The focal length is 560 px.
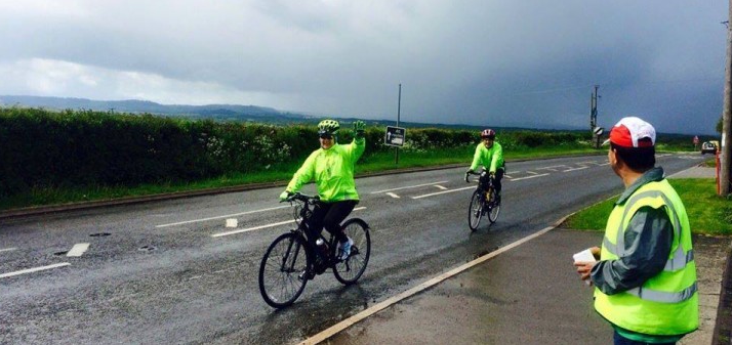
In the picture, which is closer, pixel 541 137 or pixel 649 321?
pixel 649 321

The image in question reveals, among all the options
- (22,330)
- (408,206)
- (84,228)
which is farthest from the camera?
(408,206)

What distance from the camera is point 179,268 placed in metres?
7.99

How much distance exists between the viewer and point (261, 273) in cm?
622

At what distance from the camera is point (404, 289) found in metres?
7.18

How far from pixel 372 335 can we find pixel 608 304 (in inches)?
111

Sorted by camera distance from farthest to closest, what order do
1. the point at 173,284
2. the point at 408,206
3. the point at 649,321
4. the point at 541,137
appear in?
the point at 541,137 → the point at 408,206 → the point at 173,284 → the point at 649,321

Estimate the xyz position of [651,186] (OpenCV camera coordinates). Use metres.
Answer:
(1.46, 0.07, 2.87)

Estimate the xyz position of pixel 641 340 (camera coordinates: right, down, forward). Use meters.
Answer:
(1.43, 0.87, 2.91)

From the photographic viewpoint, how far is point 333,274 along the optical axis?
25.7 ft

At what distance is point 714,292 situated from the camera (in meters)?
6.54

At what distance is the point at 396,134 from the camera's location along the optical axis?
25.2m

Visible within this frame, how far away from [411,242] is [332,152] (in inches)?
145

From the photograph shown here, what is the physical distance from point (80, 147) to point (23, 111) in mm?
1716

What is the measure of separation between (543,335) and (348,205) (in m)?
2.71

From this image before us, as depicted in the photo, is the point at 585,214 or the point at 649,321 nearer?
the point at 649,321

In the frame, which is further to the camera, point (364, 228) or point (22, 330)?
point (364, 228)

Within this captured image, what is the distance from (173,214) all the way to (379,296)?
7.32 meters

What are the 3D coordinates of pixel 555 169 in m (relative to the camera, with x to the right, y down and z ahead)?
(9.25, -0.15, 27.48)

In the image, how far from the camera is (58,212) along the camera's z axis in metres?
12.9

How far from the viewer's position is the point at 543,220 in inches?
495

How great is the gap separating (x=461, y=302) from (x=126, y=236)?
653cm

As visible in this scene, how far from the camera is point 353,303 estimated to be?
6607 millimetres
